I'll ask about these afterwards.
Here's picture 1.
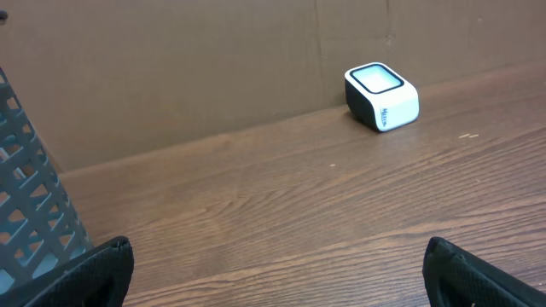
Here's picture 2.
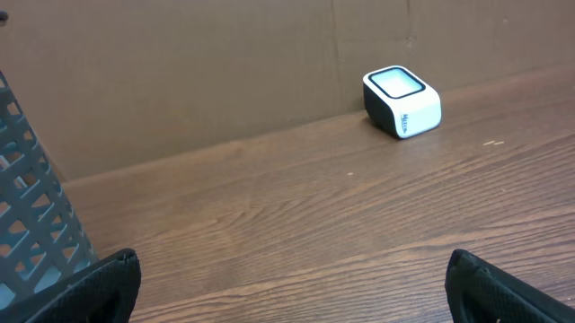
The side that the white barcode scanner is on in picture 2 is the right.
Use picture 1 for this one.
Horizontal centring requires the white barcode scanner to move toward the left.
